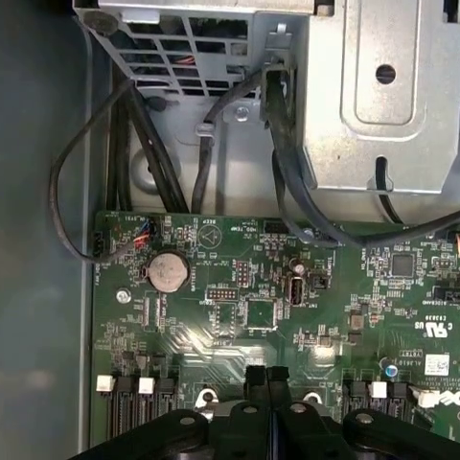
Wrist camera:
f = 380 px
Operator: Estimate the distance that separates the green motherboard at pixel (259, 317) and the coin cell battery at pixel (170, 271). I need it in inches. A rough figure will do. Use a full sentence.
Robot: Between the green motherboard at pixel (259, 317) and the coin cell battery at pixel (170, 271), the distance is 2 inches.
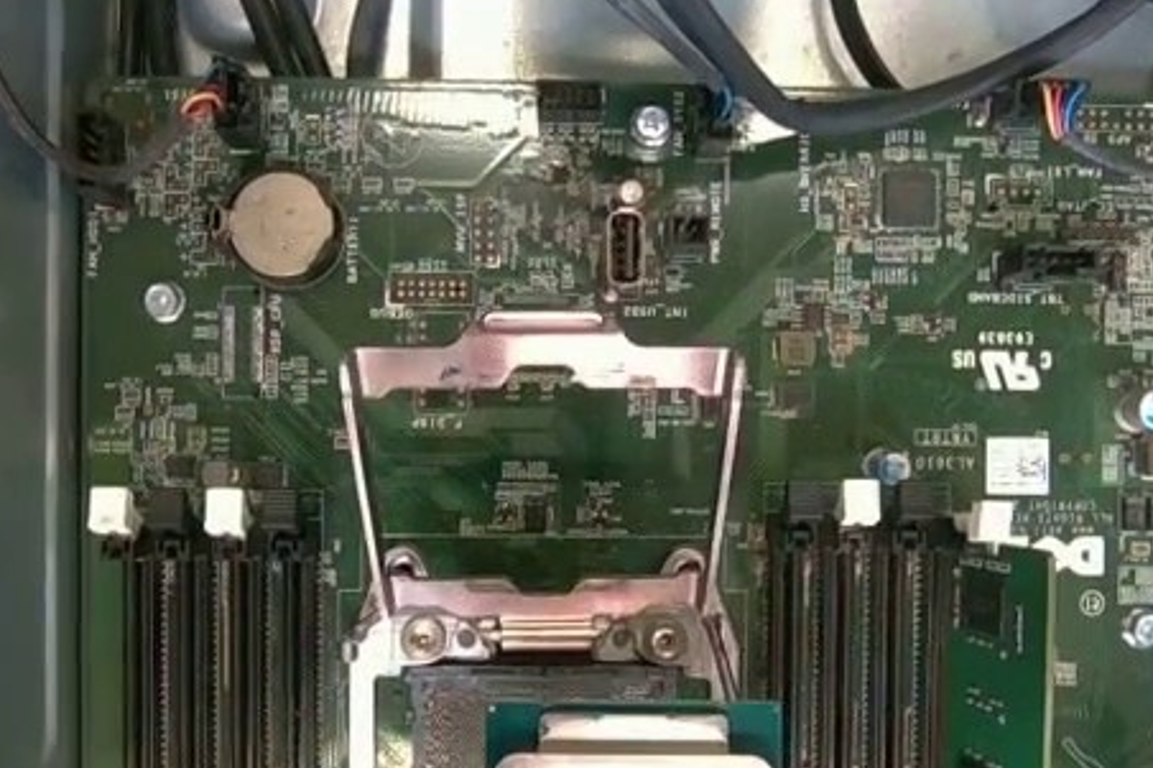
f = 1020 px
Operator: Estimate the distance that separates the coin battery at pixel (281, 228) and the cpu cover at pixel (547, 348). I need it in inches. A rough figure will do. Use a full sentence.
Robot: Between the coin battery at pixel (281, 228) and the cpu cover at pixel (547, 348), the distance is 2 inches.
